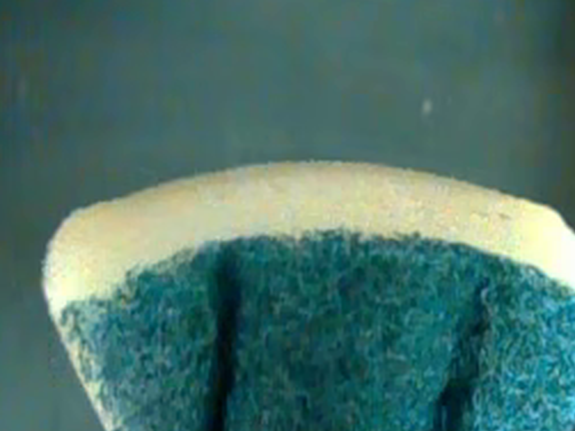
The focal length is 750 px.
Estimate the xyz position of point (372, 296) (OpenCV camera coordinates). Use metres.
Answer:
(0.008, 0.007, 0.066)

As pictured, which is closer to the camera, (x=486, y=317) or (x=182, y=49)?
(x=486, y=317)

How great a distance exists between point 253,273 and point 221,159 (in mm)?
122

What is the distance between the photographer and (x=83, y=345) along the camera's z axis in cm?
6.7

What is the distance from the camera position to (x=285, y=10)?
0.186m

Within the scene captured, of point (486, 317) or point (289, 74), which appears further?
point (289, 74)

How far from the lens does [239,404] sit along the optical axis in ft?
0.233

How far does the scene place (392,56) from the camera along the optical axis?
0.185 m

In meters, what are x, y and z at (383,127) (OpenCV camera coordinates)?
(0.024, -0.021, 0.185)

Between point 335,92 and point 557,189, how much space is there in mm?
60

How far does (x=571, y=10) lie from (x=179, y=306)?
15.4 cm

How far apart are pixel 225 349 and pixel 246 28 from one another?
13.0cm

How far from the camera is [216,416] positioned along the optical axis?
73 millimetres

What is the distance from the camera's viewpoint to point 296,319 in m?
0.067

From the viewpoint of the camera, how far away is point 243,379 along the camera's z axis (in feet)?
0.230

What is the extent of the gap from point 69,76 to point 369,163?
75 millimetres

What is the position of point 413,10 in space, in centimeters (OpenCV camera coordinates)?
(3.1, -5.0, 18.6)

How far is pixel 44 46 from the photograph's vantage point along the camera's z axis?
0.188 meters

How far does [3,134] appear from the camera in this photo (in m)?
0.187

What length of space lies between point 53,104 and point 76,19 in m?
0.021
